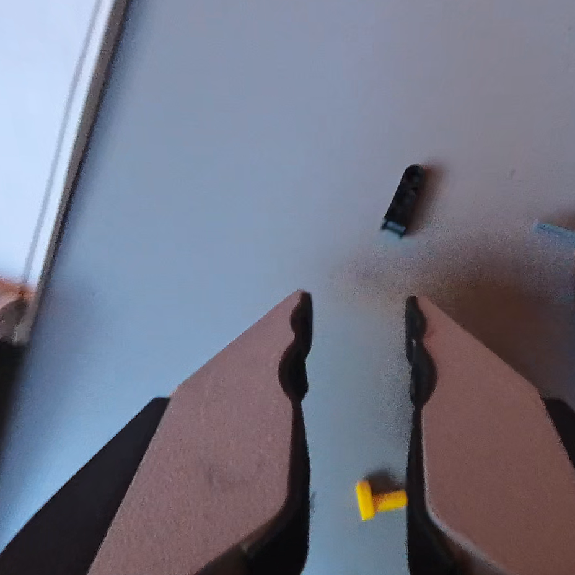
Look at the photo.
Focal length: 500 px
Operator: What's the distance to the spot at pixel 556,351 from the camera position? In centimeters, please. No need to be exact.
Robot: 15 centimeters from the camera.
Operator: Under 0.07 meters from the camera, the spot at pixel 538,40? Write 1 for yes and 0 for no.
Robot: 0
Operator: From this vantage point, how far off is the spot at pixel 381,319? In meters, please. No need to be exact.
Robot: That's 0.17 meters.
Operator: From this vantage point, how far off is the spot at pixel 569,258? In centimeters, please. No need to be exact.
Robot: The spot at pixel 569,258 sits about 16 centimeters away.
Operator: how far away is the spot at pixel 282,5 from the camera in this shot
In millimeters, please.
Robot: Approximately 187 millimeters.
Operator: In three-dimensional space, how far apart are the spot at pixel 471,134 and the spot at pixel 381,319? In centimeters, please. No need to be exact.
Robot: ~7 centimeters
